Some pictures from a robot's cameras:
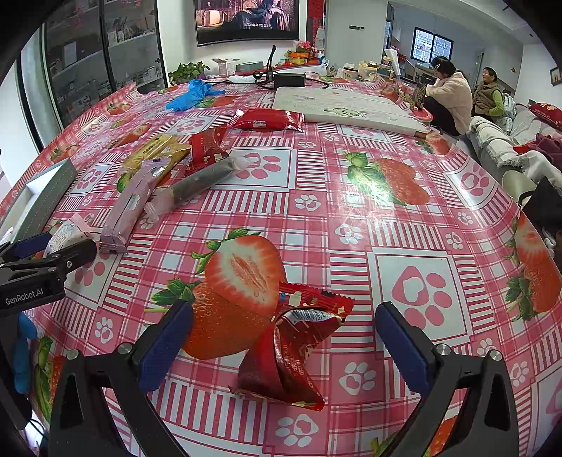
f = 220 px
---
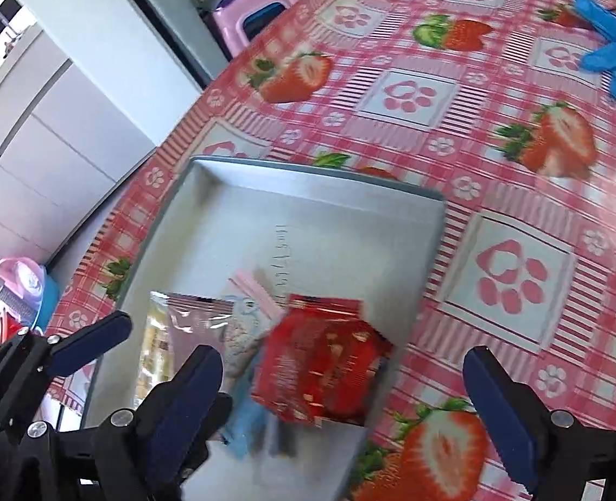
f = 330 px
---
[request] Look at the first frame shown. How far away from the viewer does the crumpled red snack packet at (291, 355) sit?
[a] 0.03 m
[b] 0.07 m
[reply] b
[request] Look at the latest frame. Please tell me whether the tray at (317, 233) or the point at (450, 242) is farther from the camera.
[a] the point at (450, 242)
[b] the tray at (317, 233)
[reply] b
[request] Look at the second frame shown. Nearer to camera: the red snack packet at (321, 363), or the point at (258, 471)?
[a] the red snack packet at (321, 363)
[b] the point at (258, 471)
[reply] a
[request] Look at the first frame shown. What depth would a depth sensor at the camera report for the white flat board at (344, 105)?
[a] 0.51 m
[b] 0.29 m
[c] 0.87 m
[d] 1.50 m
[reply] b
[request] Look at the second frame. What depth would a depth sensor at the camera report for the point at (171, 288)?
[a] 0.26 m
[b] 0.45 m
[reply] a
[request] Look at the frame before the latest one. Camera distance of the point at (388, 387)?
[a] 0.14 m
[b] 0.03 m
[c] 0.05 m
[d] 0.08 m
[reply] d
